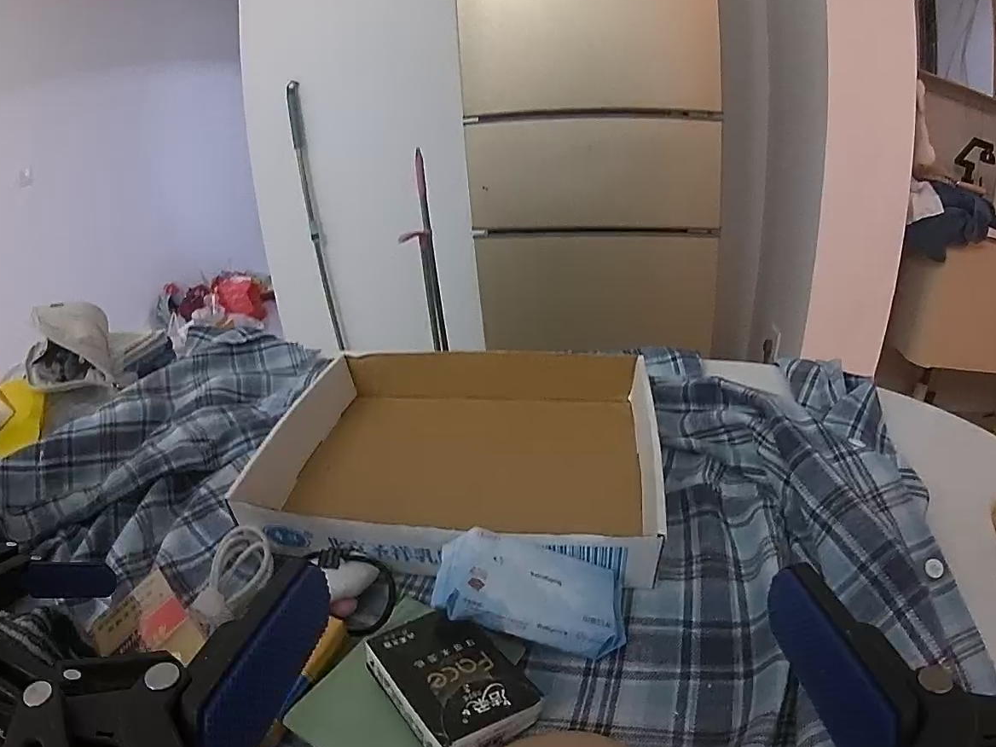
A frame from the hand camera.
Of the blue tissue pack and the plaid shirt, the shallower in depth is the blue tissue pack.
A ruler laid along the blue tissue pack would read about 8 cm.
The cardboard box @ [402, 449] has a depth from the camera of 36 cm.
